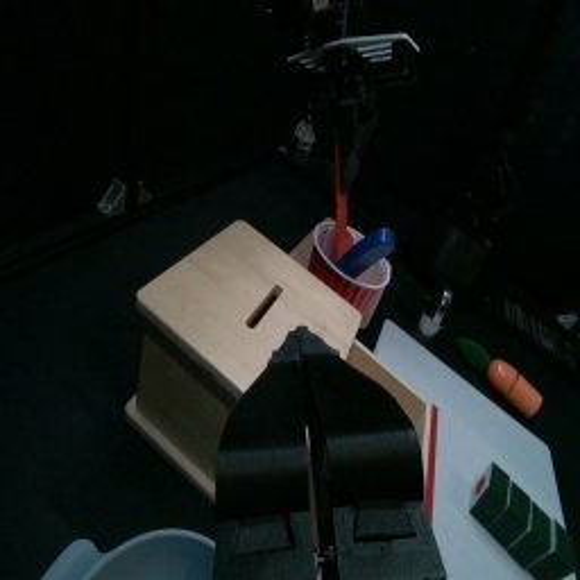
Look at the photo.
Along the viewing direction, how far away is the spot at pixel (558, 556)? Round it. It's 13 inches away.
